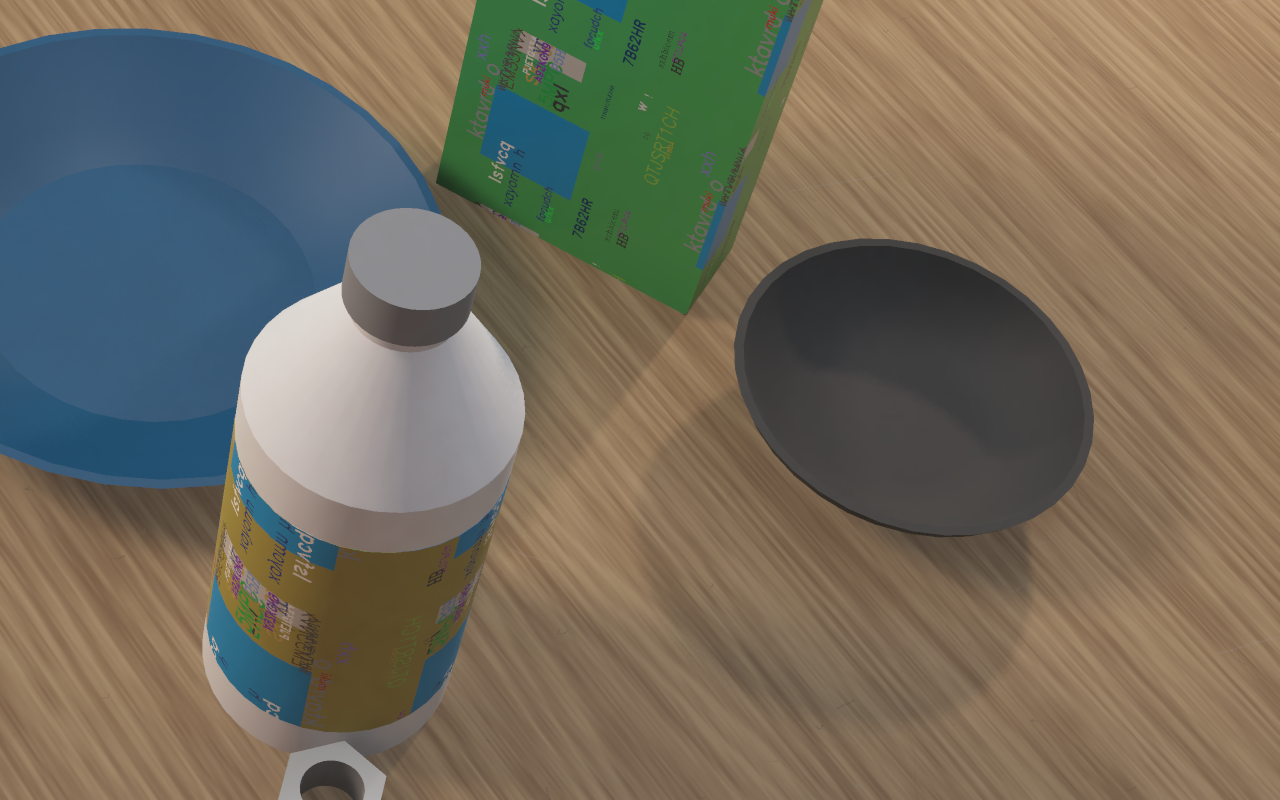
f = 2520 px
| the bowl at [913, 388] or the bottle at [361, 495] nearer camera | The bottle |
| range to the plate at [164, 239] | 30.0 inches |
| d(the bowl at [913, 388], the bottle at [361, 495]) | 10.3 inches |
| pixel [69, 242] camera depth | 29.7 inches |
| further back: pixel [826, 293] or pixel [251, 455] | Pixel [826, 293] |
